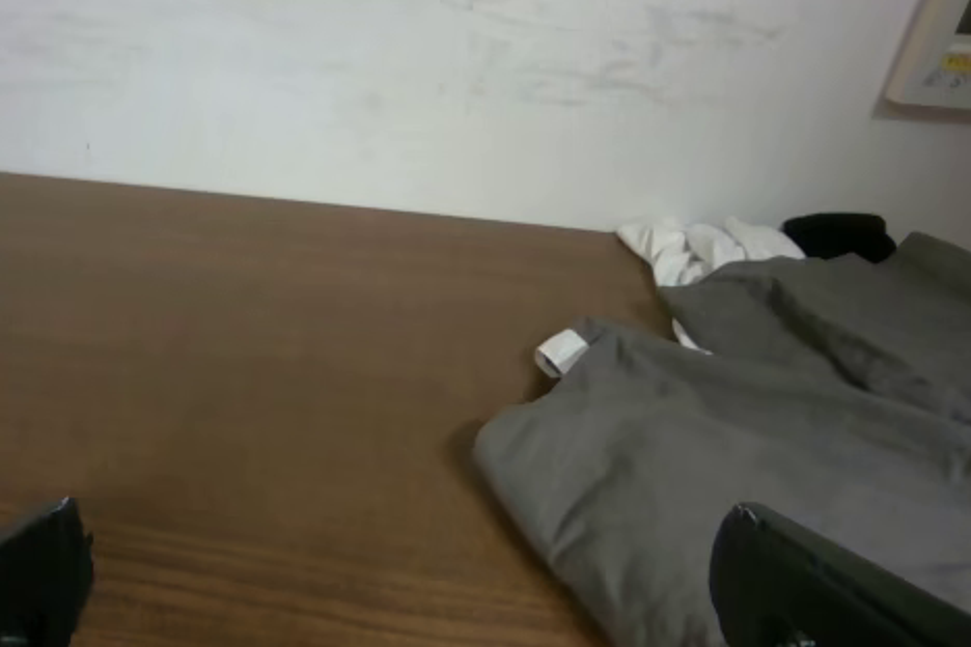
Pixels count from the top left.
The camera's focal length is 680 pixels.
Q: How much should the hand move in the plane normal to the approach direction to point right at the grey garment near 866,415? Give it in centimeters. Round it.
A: right by 23, down by 12
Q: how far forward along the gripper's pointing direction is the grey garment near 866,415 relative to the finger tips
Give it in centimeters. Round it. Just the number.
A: 20
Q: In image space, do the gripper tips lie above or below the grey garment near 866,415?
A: below
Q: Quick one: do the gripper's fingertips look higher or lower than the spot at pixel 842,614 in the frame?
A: higher
